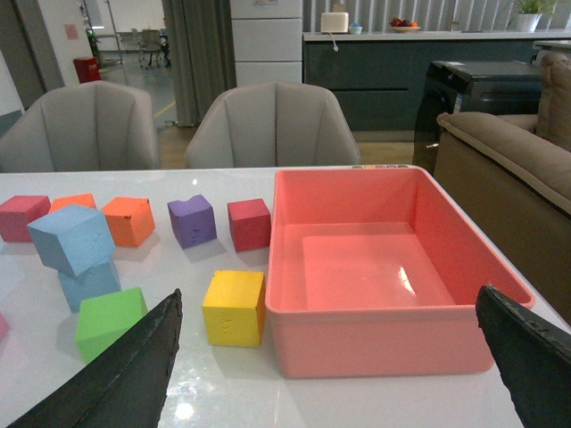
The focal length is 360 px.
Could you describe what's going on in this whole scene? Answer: A light-colored table holds an empty, open pinkish-red bin and a scattering of colorful blocks, with the dark tips of a gripper showing at the left and right edges. Two grey chairs stand behind the table, and a brown couch is on the right. Farther back there are cabinets with a counter, a bowl of fruit and a potted plant.
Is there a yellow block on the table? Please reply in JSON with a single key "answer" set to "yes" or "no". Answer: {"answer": "yes"}
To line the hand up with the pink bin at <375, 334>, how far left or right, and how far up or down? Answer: 7.5 centimetres right, then 19.2 centimetres down
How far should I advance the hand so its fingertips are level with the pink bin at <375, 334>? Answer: 15.8 centimetres
